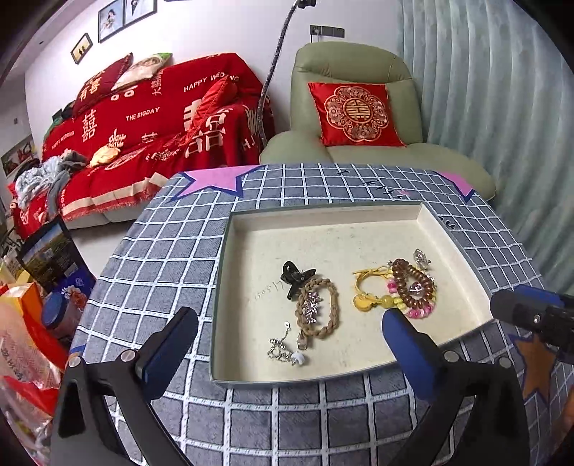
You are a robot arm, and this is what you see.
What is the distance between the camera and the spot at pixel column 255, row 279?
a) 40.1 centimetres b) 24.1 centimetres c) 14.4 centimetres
b)
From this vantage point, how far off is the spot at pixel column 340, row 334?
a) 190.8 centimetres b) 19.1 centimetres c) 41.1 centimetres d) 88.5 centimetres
b)
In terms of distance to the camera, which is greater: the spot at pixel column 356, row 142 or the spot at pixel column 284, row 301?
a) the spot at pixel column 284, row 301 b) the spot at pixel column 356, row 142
b)
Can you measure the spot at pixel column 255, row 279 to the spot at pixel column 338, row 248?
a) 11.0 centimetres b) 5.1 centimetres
a)
